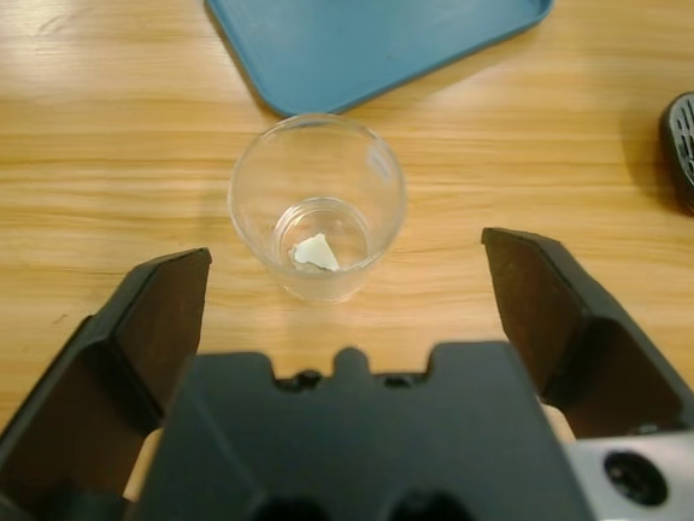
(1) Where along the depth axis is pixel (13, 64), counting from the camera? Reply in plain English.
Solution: About 0.252 metres.
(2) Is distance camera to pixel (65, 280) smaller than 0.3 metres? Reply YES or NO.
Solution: YES
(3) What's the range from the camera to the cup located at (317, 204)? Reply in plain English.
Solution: The cup located at (317, 204) sits about 0.233 metres away.
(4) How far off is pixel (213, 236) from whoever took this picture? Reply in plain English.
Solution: I'd say 0.226 metres.
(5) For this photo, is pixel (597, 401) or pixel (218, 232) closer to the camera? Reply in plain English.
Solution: Pixel (597, 401) is nearer.
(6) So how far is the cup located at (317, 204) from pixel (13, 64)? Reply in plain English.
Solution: I'd say 0.243 metres.
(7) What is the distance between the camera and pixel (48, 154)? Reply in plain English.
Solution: Pixel (48, 154) sits about 0.236 metres away.
